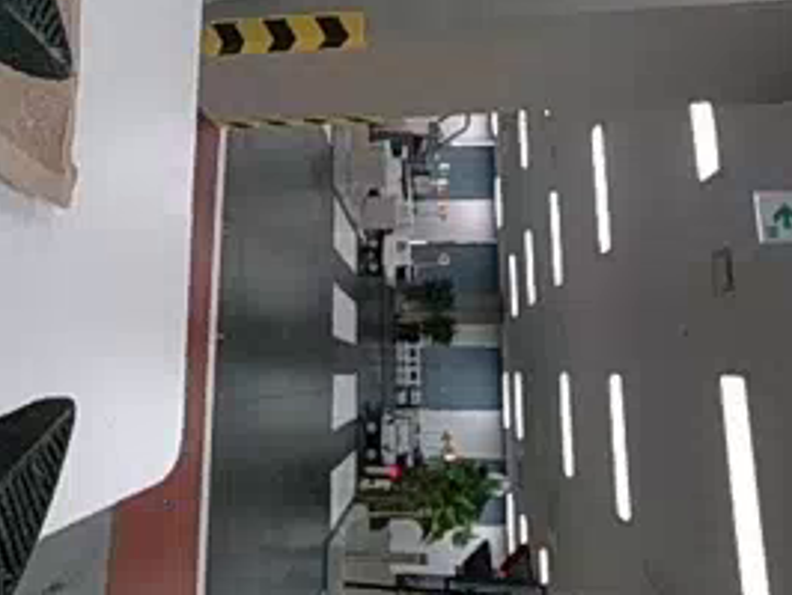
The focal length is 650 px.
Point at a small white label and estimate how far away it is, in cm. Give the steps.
Pixel: (784, 206)
Edges: (786, 191), (786, 242)
Apparent size = 242 - 191 = 51 px
Physical size ≈ 22.1 cm
Depth = focal length × physical size / apparent size = 650 × 22.1 / 51 = 281.7 cm
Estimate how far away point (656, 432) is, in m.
4.968
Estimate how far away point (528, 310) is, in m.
10.711
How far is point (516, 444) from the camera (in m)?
11.264
